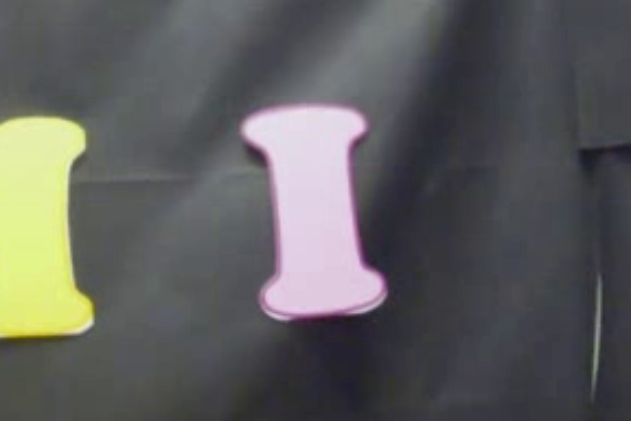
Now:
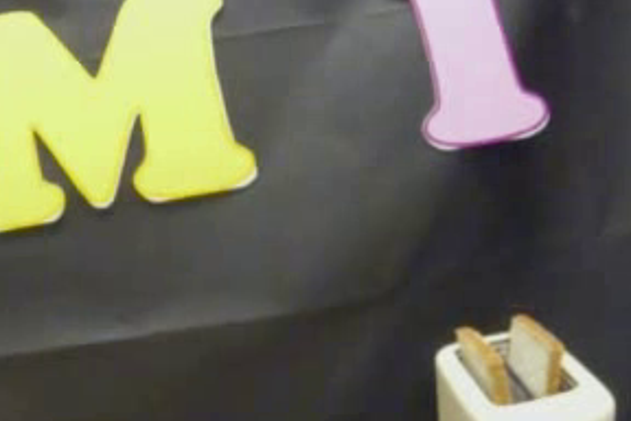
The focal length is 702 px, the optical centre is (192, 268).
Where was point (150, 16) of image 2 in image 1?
[12, 151]
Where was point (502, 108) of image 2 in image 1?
[340, 283]
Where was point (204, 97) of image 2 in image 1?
[52, 240]
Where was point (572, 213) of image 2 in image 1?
[406, 381]
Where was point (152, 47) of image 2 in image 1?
[9, 183]
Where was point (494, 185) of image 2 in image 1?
[325, 352]
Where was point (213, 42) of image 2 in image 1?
[69, 186]
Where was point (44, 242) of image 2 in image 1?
out of view
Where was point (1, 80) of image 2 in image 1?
out of view
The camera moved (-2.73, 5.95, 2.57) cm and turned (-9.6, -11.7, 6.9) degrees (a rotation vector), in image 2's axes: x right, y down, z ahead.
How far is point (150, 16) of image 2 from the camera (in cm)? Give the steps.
In image 1: (12, 151)
Lens distortion: too large to triangulate
Depth ≈ 83.3 cm
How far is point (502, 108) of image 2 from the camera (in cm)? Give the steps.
In image 1: (340, 283)
Lens distortion: too large to triangulate
Depth ≈ 82.3 cm
